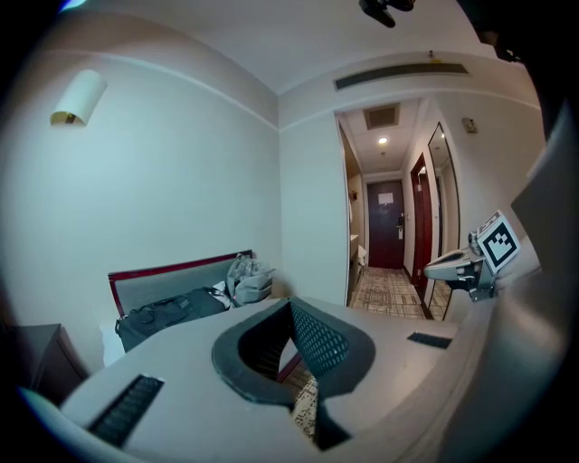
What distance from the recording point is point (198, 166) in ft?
2.373

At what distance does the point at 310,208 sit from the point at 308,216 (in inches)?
3.13

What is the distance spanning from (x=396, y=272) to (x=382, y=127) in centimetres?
274.6

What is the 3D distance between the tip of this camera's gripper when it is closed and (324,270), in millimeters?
1172

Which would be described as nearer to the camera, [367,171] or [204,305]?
[204,305]

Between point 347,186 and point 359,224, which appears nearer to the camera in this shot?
point 347,186

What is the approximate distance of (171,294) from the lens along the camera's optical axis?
53.9 centimetres

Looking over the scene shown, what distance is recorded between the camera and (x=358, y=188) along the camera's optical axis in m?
2.497

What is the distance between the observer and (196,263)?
70.4 centimetres

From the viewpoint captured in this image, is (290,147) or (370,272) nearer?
(290,147)

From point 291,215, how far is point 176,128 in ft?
3.780

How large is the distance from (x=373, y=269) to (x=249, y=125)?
3.459 m

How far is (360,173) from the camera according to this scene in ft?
8.133

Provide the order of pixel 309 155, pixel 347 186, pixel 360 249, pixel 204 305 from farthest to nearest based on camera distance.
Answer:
1. pixel 360 249
2. pixel 309 155
3. pixel 347 186
4. pixel 204 305

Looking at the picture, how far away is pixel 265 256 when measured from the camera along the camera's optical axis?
3.986ft

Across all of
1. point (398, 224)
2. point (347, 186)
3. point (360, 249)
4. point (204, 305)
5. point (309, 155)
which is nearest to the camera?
point (204, 305)

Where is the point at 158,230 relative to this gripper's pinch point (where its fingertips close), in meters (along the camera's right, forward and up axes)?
(-0.656, 0.444, 0.045)

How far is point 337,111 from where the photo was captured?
1027 millimetres

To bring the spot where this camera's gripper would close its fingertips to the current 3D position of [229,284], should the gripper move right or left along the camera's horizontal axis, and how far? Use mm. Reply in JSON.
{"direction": "left", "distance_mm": 337}

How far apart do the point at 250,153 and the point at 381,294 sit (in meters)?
2.470

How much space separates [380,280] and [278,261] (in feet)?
6.812

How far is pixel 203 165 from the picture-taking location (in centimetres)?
74.8

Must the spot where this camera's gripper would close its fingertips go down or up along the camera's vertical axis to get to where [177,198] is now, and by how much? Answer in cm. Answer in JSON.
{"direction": "up", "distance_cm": 22.0}

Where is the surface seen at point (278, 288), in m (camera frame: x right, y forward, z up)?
(-0.075, 1.370, -0.627)

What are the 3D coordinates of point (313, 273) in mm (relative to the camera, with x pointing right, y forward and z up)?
(266, 1244, -427)

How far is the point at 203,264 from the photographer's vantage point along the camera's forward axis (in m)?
0.732

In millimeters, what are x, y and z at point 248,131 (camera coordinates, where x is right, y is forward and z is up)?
(-323, 1031, 850)
